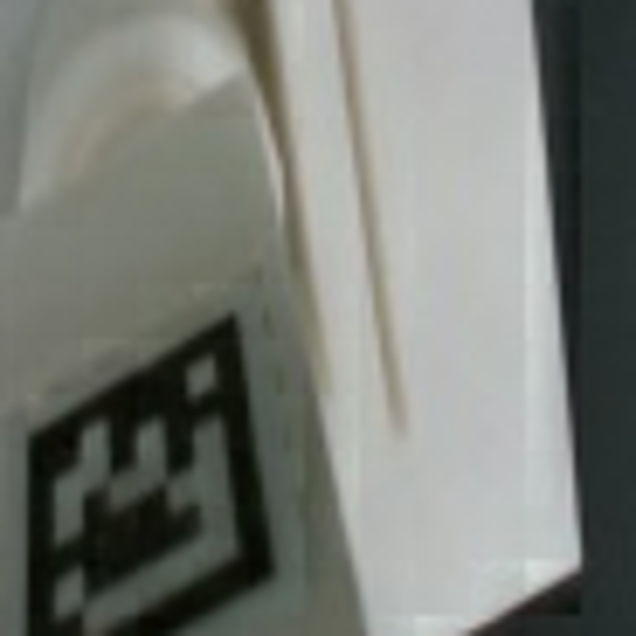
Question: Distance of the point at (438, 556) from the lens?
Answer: 6.0 inches

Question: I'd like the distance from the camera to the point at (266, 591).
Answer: 3.3 inches

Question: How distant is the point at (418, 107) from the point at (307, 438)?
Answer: 2.0 inches

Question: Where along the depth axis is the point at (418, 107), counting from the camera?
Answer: 5.4 inches

